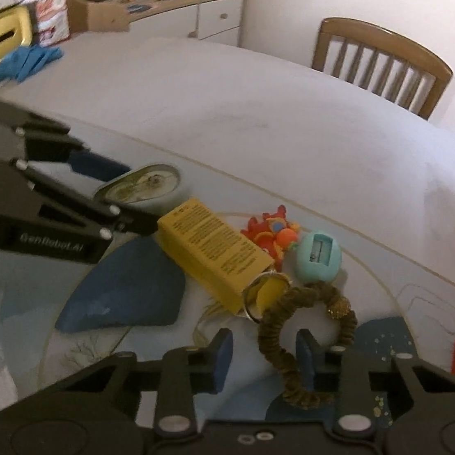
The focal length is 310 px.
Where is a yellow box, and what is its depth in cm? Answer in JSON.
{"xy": [211, 251], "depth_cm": 17.2}
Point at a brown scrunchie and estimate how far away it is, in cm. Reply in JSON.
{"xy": [296, 298], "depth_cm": 16.2}
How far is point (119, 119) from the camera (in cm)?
28.2
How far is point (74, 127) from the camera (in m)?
0.269
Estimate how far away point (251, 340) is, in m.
0.180
